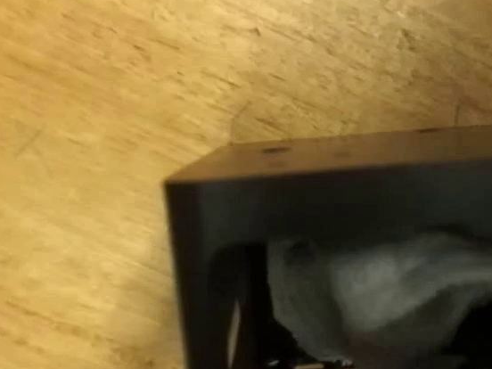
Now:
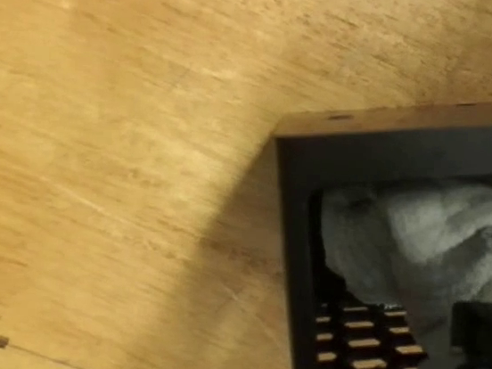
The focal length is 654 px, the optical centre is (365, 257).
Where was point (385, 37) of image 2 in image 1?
[271, 99]
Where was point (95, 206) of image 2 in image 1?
out of view
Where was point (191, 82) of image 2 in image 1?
[43, 145]
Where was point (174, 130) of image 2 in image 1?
[24, 200]
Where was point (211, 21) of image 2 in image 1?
[67, 78]
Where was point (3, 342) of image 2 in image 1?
out of view
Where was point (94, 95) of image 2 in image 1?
out of view
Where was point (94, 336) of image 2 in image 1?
out of view
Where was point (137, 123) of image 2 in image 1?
out of view
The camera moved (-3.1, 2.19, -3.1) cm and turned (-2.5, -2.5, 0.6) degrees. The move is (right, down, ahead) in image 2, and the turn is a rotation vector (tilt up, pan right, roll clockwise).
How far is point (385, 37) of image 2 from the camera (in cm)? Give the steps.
Match in image 1: (271, 99)
Lens distortion: small
With the camera's turn undone = (271, 99) rotated by (2.5, 2.5, -0.6) degrees = (297, 70)
Parallax in x = 297 - 385 = -88 px
Pixels from centre = 297 - 365 = -68 px
Depth = (focal length · move right - pixels from centre · move ahead) / parallax = (654 · (-3.1) - (-68) · (-3.1)) / (-88) = (-2027.4 - 210.8) / (-88) = -2238.2 / (-88) = 25.4 cm
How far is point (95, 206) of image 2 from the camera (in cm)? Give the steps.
Match in image 1: out of view, so can't triangulate
Estimated depth ≈ 26.0 cm
